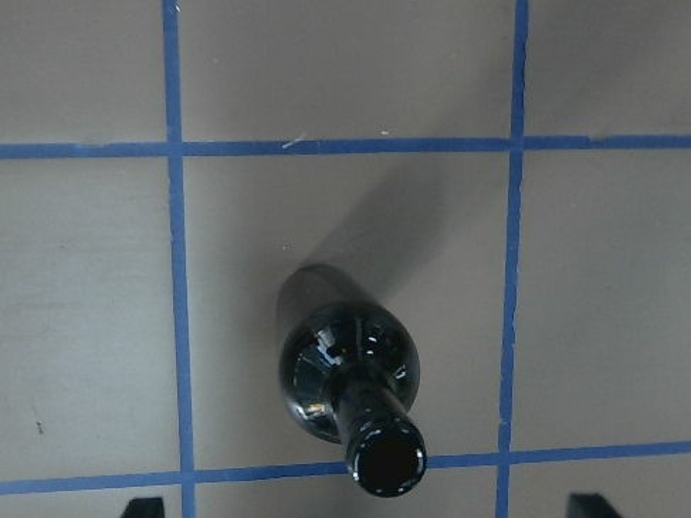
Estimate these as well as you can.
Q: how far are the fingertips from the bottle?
approximately 5.3 inches
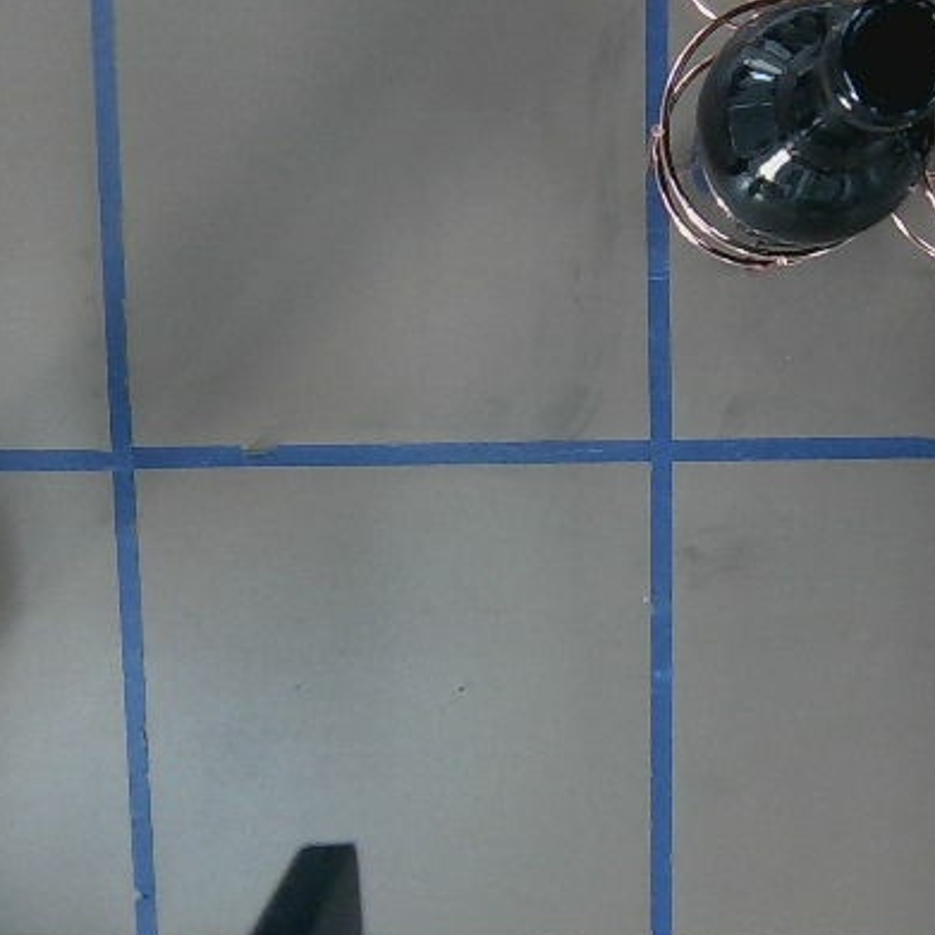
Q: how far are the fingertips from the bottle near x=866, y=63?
approximately 6.5 inches
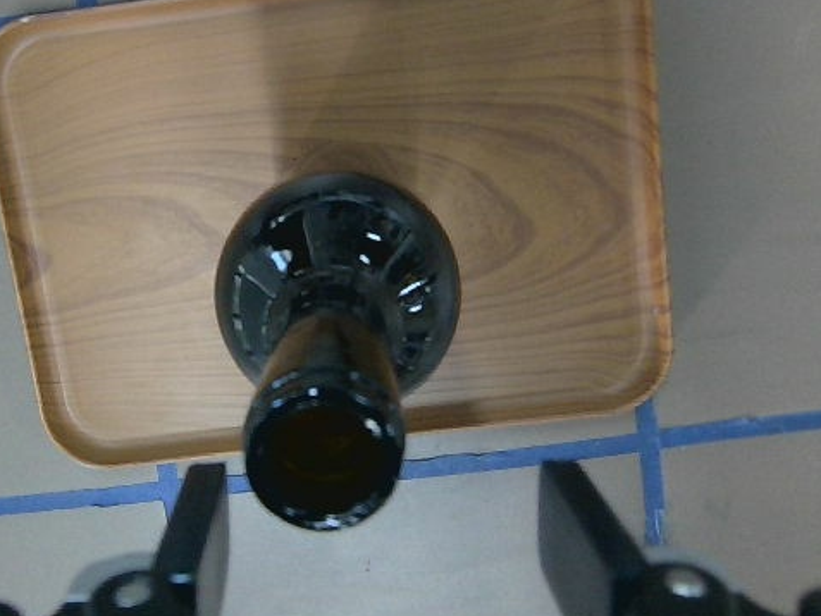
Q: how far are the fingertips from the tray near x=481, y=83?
approximately 9.7 inches
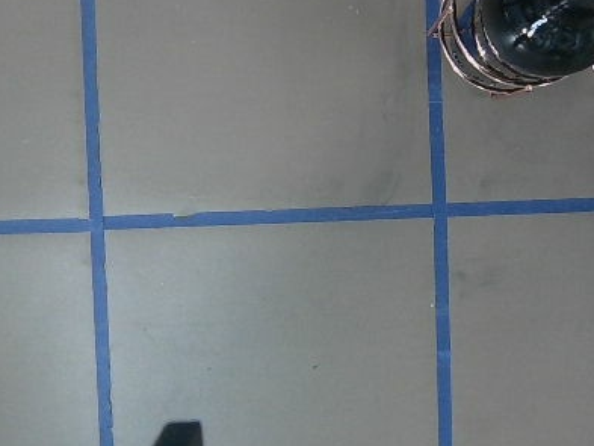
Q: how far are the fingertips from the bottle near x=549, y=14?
approximately 8.3 inches
